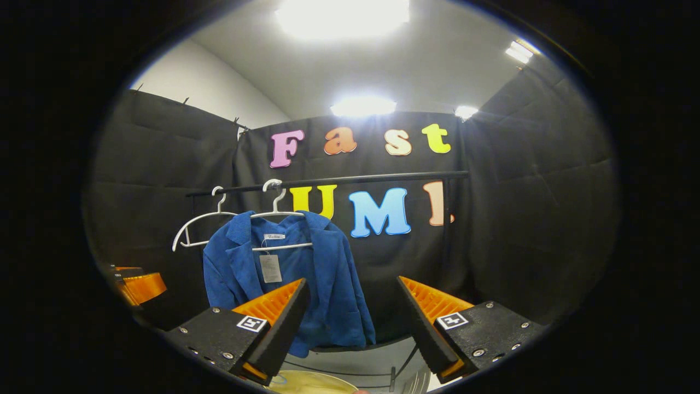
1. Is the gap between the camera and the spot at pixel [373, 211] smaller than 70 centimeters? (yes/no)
no
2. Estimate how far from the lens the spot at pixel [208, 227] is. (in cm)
104.9 centimeters
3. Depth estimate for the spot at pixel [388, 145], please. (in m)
1.143 meters
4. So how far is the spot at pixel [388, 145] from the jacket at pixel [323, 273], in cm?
102.6 centimeters
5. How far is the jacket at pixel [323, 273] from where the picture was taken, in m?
0.432 meters
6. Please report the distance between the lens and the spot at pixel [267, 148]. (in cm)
132.1 centimeters
